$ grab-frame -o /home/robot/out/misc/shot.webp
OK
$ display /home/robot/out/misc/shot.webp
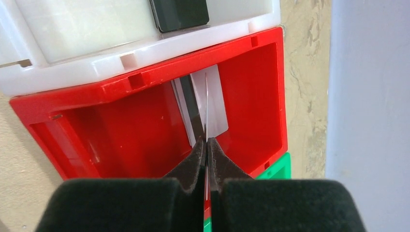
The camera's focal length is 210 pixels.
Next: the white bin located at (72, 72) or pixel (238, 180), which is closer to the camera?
pixel (238, 180)
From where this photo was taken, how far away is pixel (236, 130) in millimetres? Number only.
245
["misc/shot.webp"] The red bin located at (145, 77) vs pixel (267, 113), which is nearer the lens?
red bin located at (145, 77)
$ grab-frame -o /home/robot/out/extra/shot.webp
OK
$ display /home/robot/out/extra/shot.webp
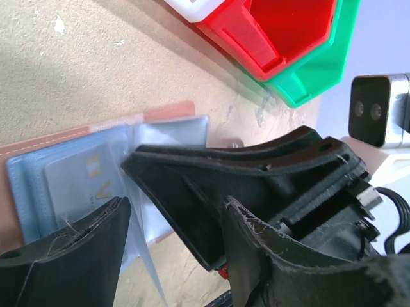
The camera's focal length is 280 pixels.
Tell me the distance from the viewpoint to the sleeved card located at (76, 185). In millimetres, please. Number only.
149
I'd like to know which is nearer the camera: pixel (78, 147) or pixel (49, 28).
pixel (49, 28)
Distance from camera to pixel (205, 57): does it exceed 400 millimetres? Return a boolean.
false
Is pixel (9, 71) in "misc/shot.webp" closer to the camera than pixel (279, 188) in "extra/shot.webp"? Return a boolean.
true
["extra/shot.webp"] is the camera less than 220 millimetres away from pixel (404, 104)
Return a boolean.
true
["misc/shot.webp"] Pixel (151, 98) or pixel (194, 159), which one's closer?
pixel (194, 159)
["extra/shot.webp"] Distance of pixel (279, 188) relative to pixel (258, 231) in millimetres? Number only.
59
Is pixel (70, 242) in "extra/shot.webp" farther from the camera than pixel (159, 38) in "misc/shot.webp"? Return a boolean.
false
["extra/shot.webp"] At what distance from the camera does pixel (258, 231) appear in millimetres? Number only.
95
